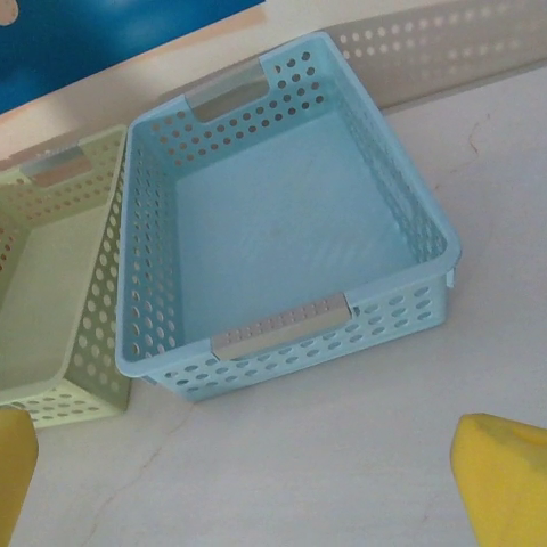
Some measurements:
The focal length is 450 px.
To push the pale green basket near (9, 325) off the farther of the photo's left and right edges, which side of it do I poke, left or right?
Left

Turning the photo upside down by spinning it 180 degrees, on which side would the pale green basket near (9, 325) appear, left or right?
Right

